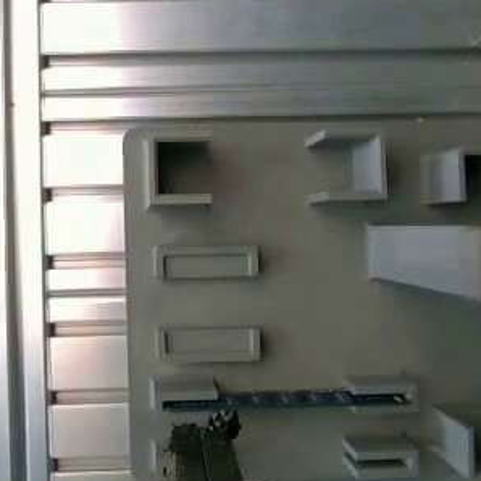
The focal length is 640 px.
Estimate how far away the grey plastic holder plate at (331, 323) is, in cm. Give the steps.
True size ≈ 18.6 cm
Edges: (128, 302), (443, 295)
Apparent size = sqrt((443 - 128)^2 + (302 - 295)^2) = 315 px
Distance = focal length * true size / apparent size = 640 * 18.6 / 315 = 37.8 cm
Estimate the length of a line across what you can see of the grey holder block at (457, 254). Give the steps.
True size ≈ 2.8 cm
Edges: (457, 226), (457, 294)
Apparent size = 294 - 226 = 68 px
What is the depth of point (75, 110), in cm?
38.4
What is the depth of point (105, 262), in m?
0.381
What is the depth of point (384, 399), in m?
0.353
